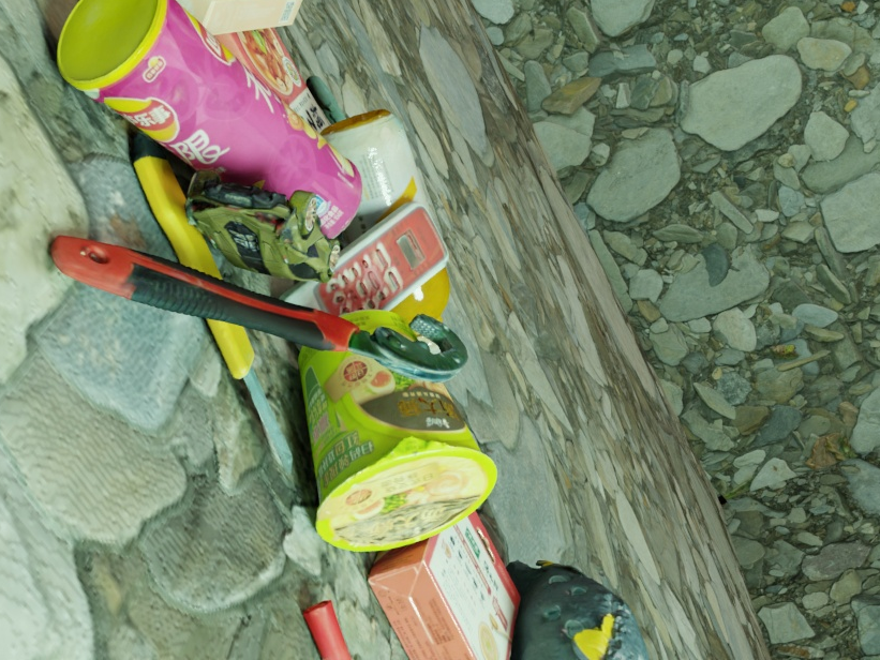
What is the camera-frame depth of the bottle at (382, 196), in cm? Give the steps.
Edge pixels: (359, 114), (439, 319)
Real size parallel to the image plane ~ 16.8 cm
Size in the image = sqrt((439 - 359)**2 + (319 - 114)**2) = 220 px
Focal length ~ 980 px
Depth = focal length * real size / size in the image = 980 * 16.8 / 220 = 74.8 cm
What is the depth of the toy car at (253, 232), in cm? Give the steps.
Edge pixels: (185, 211), (338, 244)
Real size parallel to the image plane ~ 9.3 cm
Size in the image = sqrt((338 - 185)**2 + (244 - 211)**2) = 157 px
Depth = focal length * real size / size in the image = 980 * 9.3 / 157 = 58.1 cm
